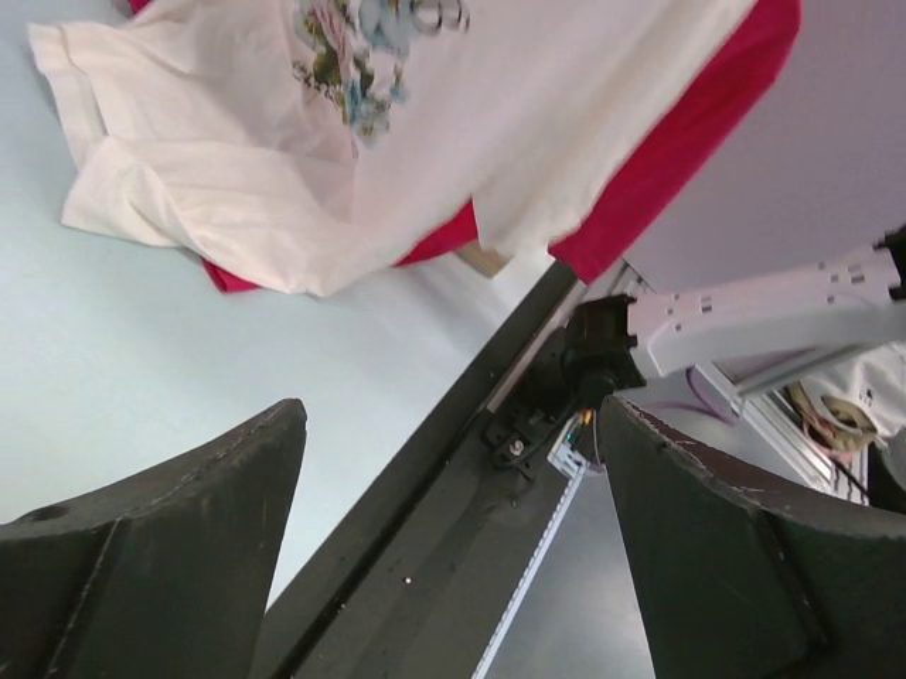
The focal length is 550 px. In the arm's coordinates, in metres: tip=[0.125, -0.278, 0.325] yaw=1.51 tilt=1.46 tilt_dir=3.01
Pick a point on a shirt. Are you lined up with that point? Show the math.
Shirt: pixel (354, 142)
Spot straight below the gripper: (230, 579)
Gap right in the image ≈ 0.010 m
Gap up in the image ≈ 0.322 m
Image right, in the arm's axes = (cos(yaw), sin(yaw)) = (cos(1.51), sin(1.51)) = (0.061, 0.998)
Image up, in the arm's axes = (-sin(yaw), cos(yaw)) = (-0.998, 0.061)
Move = gap right × image right + gap up × image up = 0.010 × (0.061, 0.998) + 0.322 × (-0.998, 0.061) = (-0.321, 0.030) m
Goal = tip + move = (0.125, -0.278) + (-0.321, 0.030) = (-0.196, -0.248) m
Length of the move = √((-0.321)² + 0.030²) = 0.322 m
Lined up (within 0.02 m)? 0.322 ≥ 0.02, so no
